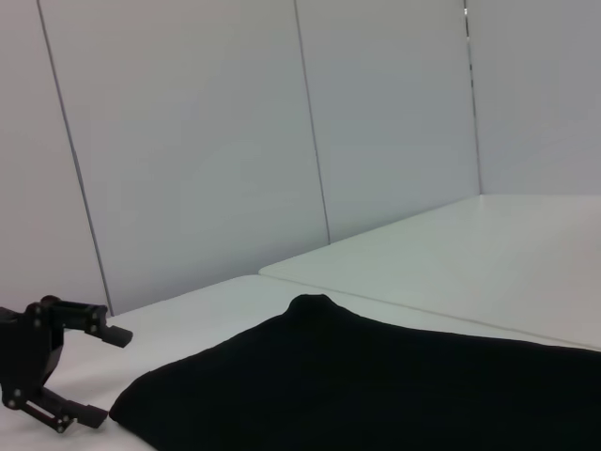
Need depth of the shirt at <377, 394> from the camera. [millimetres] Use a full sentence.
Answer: From where the picture was taken, the shirt at <377, 394> is about 451mm away.
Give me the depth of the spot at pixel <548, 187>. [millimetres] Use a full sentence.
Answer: The estimated depth of the spot at pixel <548, 187> from the camera is 1113mm.
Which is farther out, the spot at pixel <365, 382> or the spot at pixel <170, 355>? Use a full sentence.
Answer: Between the spot at pixel <365, 382> and the spot at pixel <170, 355>, the more distant from the lens is the spot at pixel <170, 355>.
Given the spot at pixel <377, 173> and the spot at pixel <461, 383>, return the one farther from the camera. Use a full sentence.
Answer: Depth comparison of the spot at pixel <377, 173> and the spot at pixel <461, 383>: the farther is the spot at pixel <377, 173>.
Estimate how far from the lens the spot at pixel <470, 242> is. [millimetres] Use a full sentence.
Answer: The spot at pixel <470, 242> appears at a camera distance of 873mm.
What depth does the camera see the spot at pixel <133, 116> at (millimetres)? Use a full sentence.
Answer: In this image, the depth of the spot at pixel <133, 116> is roughly 826mm.
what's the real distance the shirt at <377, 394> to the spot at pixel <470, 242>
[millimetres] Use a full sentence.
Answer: In the real scene, the shirt at <377, 394> and the spot at pixel <470, 242> are separated by 478mm, point to point.
